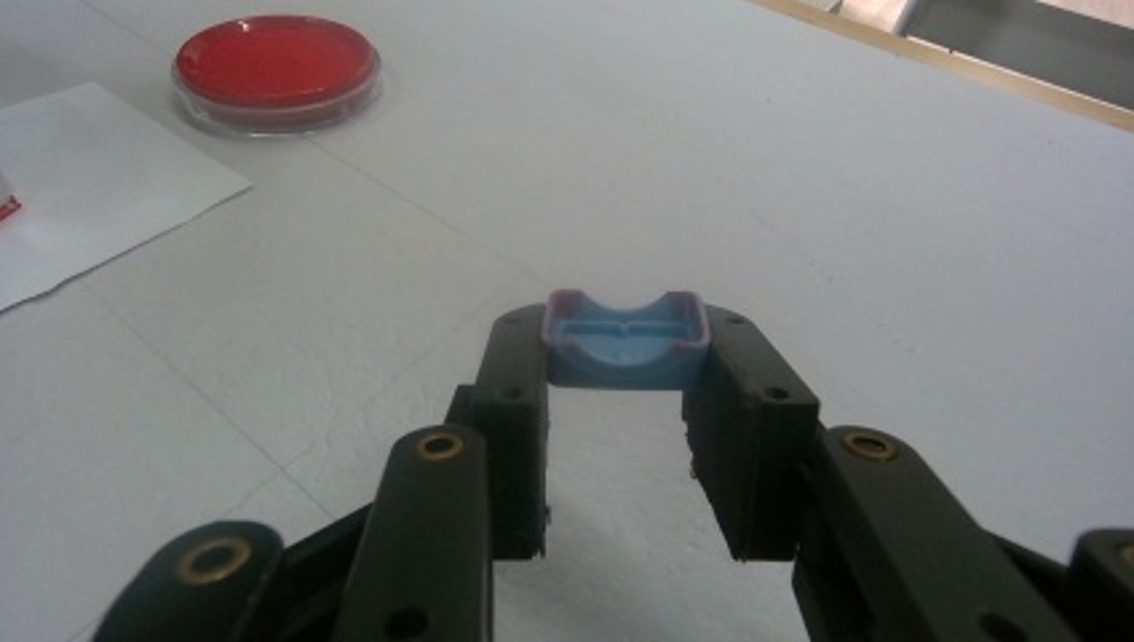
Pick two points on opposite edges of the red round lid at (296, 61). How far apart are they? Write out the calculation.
Actual size ≈ 7.6 cm
Opposite edges: (177, 61), (375, 61)
Size in the image = 375 - 177 = 198 px
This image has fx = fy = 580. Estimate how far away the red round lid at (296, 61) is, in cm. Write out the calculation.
Depth = focal length · actual size / size in the image = 580 · 7.6 / 198 = 22.3 cm
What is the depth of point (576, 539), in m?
0.135
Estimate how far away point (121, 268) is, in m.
0.174
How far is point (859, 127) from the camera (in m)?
0.282
